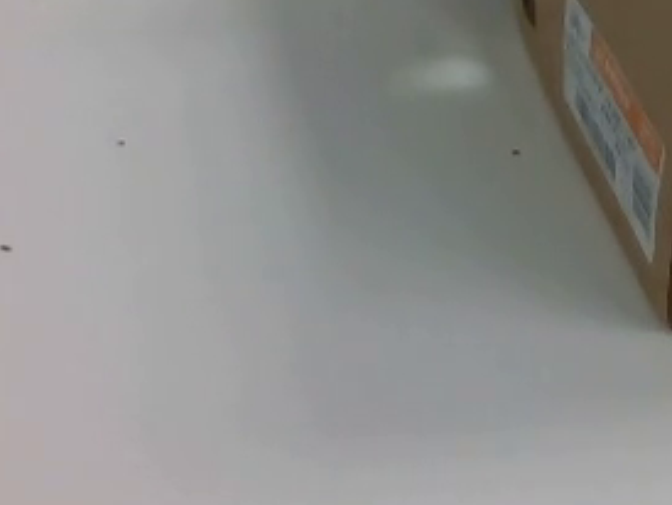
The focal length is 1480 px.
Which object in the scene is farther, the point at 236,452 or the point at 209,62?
the point at 209,62

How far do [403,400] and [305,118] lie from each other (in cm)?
16.4

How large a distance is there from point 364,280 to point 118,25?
0.207m

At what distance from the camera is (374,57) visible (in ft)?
2.083

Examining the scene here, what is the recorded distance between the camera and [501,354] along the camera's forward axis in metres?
0.491

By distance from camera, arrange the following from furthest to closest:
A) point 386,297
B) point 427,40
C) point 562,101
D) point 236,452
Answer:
point 427,40 > point 562,101 > point 386,297 > point 236,452

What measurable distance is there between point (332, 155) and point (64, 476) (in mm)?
179

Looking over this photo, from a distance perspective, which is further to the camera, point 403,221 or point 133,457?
point 403,221

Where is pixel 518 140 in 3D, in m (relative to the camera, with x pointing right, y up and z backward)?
(0.072, 0.044, -0.584)

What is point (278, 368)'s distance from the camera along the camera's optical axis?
49.0cm

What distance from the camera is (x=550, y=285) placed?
515 mm

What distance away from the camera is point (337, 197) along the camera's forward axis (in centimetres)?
56.0

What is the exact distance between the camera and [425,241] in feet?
1.763

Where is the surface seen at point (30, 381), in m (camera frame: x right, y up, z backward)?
(-0.098, -0.041, -0.492)

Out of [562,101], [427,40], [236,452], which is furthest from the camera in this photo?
[427,40]

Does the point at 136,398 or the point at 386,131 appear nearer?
the point at 136,398

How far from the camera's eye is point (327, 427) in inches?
18.46

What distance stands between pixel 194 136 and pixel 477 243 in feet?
0.426

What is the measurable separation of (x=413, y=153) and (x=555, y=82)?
0.217 ft

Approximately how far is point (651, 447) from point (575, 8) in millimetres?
177

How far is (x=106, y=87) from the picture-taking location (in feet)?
2.047

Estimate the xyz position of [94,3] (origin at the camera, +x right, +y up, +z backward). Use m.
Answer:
(-0.109, 0.113, -0.678)

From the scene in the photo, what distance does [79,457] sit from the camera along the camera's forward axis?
465 millimetres
